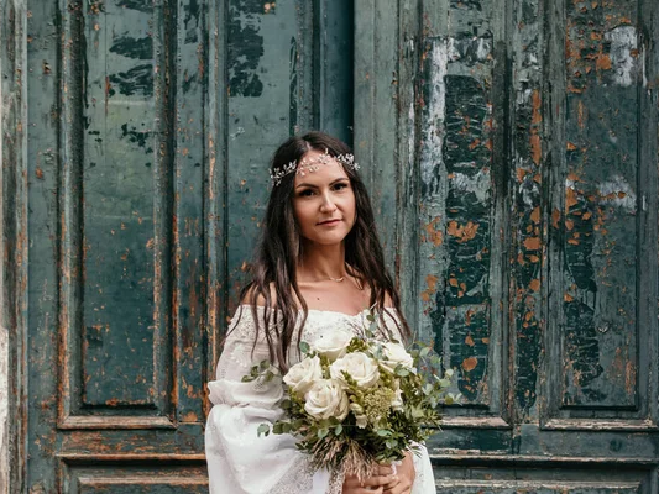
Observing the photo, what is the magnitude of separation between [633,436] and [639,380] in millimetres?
210

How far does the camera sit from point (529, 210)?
12.6 ft

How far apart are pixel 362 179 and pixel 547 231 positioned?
0.72 metres

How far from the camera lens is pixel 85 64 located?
151 inches

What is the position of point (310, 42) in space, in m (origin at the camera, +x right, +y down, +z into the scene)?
(-0.07, -0.77, 3.87)

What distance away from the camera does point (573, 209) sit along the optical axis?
3834 mm

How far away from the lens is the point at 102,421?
3.81m

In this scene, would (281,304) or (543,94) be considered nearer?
(281,304)

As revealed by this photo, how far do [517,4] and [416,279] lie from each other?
1.11 metres

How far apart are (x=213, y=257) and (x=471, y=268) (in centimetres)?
97

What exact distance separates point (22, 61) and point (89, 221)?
0.64 m

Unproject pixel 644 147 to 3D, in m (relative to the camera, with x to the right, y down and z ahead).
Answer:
(1.18, -0.37, 3.83)

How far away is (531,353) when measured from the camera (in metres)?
3.82

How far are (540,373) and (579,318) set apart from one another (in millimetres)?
254

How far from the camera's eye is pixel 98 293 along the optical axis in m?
3.81

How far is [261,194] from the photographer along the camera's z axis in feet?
12.6

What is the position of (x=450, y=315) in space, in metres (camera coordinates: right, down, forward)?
(0.45, 0.26, 3.84)

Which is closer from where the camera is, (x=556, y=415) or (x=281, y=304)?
(x=281, y=304)

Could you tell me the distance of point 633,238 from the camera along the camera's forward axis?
3827 millimetres

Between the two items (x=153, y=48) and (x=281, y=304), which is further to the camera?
(x=153, y=48)

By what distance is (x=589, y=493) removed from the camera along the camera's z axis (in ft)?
12.6
